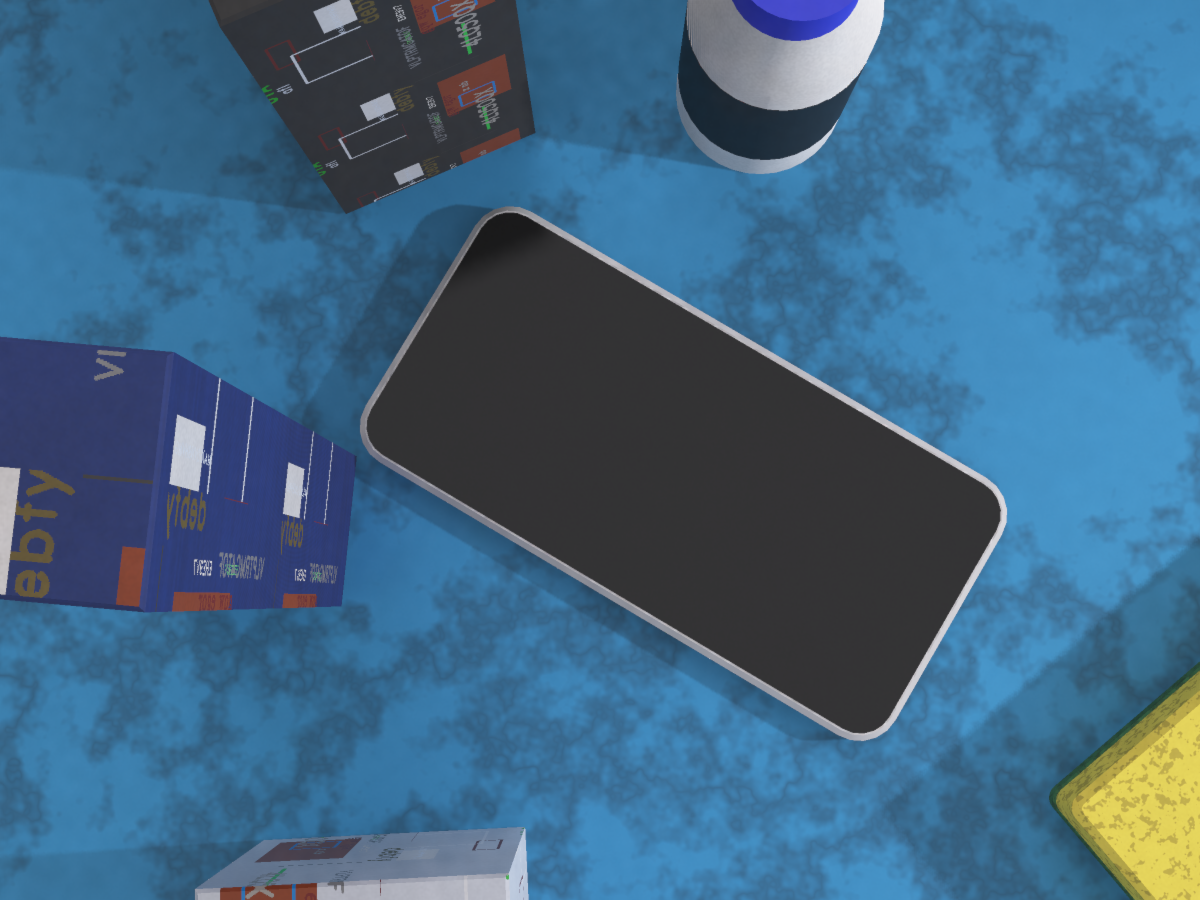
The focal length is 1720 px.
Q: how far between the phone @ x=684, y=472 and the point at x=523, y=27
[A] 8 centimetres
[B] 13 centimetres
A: B
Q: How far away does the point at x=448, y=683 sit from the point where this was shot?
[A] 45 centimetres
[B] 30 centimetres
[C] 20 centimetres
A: A
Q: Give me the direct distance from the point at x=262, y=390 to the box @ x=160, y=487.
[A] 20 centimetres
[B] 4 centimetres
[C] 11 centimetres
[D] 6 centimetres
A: A
